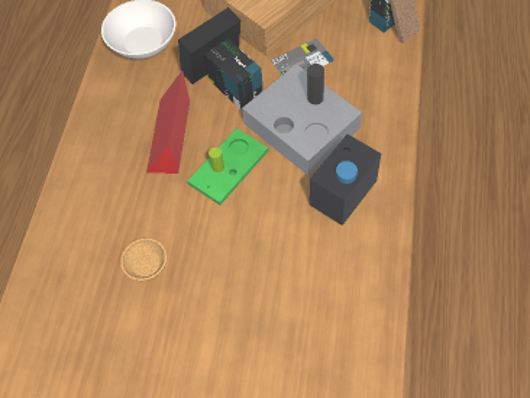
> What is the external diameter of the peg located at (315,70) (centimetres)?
~2.4cm
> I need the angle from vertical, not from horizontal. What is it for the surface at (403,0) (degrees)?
~24 deg
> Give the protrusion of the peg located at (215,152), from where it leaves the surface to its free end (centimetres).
~3.8cm
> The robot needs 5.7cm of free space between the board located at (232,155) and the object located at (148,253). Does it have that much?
Yes
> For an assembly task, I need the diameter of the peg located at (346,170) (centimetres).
~2.7cm
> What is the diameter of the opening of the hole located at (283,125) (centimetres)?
~2.8cm
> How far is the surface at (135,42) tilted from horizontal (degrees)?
~0 deg
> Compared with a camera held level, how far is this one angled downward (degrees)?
~61 deg
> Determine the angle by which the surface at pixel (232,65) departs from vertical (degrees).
~89 deg
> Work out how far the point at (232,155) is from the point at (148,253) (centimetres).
~18.3cm
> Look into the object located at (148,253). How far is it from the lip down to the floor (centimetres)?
~1.4cm
